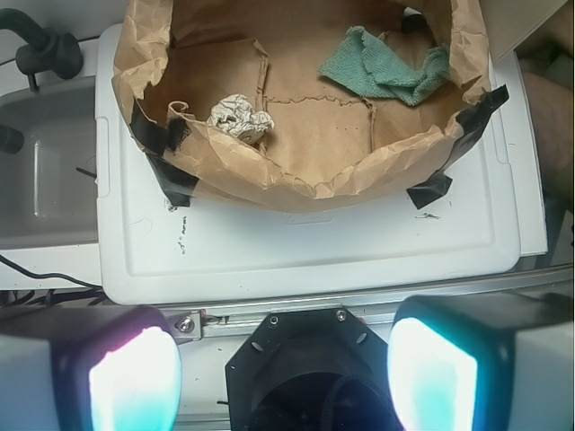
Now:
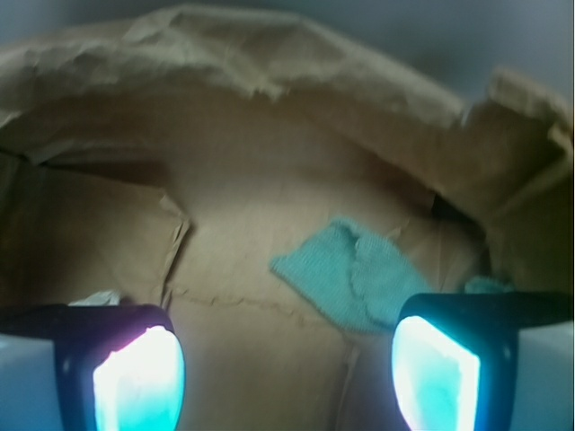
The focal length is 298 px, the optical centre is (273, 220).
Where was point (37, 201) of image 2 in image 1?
[174, 68]
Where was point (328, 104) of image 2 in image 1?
out of view
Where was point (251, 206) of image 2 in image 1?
[299, 47]
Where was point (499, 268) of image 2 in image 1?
[438, 38]
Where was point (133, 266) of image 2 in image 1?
[241, 90]
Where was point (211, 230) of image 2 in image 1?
[280, 64]
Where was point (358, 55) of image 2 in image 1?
out of view
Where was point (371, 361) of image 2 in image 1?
[384, 115]
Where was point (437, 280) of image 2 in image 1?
[412, 64]
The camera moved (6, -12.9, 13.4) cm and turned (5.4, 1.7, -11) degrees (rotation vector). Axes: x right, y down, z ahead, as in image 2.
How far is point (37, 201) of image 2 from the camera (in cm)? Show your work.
Match in image 1: (174, 68)
Lens distortion: too large to triangulate
Estimated depth ≈ 16.5 cm
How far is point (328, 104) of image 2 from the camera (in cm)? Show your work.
Match in image 1: out of view, so can't triangulate
Estimated depth ≈ 11.5 cm
